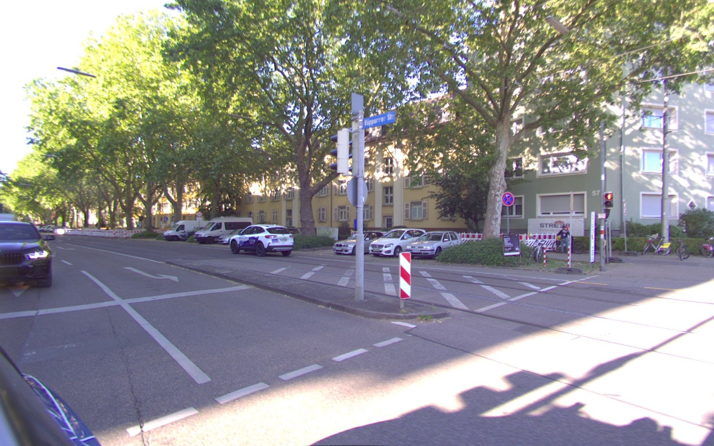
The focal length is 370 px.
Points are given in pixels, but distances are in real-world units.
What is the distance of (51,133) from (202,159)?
34164 millimetres

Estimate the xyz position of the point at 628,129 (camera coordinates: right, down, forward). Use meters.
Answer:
(18.08, -5.86, 24.23)

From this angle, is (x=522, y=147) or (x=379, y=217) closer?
(x=522, y=147)

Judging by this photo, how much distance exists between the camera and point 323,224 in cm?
4433

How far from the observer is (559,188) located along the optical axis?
2574cm

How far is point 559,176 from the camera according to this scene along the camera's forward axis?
2573 cm

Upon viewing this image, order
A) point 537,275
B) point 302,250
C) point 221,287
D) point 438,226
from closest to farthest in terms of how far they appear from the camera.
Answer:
point 221,287, point 537,275, point 302,250, point 438,226

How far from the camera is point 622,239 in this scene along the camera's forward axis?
2060cm

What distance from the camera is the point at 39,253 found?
30.7 ft

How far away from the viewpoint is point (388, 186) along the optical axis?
3705 cm

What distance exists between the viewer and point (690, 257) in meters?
18.1

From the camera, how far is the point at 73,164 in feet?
160

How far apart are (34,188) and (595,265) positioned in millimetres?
99797

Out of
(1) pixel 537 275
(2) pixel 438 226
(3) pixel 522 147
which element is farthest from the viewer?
(2) pixel 438 226

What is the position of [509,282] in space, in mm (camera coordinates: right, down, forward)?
(4616, 1717, 10820)

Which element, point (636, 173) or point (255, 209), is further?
point (255, 209)

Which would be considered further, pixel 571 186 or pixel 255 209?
pixel 255 209

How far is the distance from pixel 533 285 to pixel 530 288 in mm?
806

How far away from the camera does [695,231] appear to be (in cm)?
2228

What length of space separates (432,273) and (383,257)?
24.3 ft

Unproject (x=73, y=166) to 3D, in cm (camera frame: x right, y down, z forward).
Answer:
(-3718, -715, 4965)

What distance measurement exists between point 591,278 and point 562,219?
47.0 feet

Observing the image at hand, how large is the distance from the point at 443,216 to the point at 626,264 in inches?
681
